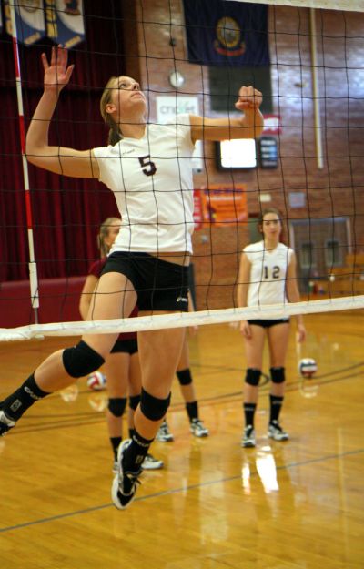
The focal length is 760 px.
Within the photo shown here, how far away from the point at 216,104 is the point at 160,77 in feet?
4.70

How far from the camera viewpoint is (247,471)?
483 centimetres

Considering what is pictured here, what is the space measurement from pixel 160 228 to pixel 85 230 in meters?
12.0

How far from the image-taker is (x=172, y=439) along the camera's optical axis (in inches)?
230

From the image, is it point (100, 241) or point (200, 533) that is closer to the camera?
point (200, 533)

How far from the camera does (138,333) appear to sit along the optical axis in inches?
132

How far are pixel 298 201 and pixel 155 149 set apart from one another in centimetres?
1420

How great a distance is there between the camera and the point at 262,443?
5.56 meters

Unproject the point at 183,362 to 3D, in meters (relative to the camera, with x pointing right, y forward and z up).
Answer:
(0.01, 5.81, -0.60)

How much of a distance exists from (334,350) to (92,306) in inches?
285

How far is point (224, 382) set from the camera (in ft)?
27.1

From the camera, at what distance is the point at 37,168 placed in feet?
48.7

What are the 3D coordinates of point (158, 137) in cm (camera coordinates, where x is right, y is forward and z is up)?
(-10, 343, 66)

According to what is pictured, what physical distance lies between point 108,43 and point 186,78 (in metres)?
1.74

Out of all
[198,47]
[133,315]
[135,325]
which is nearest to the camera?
[135,325]

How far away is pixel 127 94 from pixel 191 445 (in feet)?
10.0

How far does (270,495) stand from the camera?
4.24m

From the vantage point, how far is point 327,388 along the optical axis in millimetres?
7590

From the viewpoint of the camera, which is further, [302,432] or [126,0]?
[126,0]

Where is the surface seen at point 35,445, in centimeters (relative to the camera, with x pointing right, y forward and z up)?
(-112, 583, -123)

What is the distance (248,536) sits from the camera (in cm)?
359

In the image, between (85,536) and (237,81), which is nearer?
(85,536)

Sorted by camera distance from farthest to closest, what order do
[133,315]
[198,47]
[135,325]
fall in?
[198,47]
[133,315]
[135,325]
